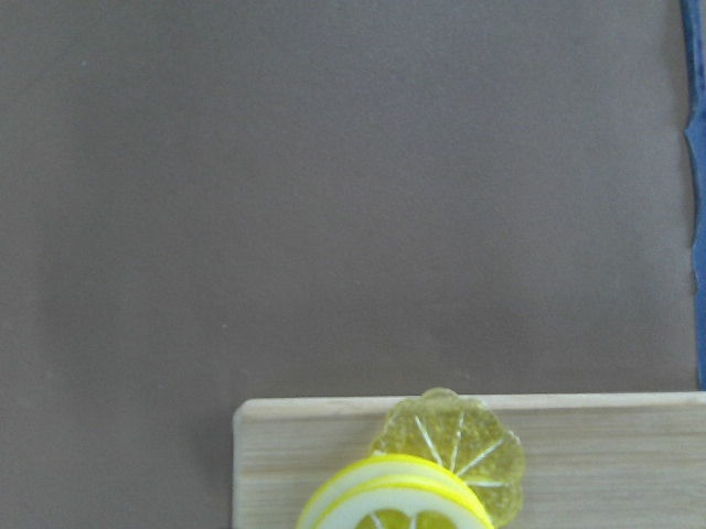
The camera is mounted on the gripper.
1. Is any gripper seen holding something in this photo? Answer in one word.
No
2. Has the surface at column 525, row 370 got more than 400 mm of space between it and the camera? Yes or no?
no
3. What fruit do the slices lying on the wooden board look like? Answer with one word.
Lemon
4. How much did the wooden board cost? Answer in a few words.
Can't tell from the photo
5. What is the depth value of the yellow lemon slice at pixel column 392, row 503?
130 mm
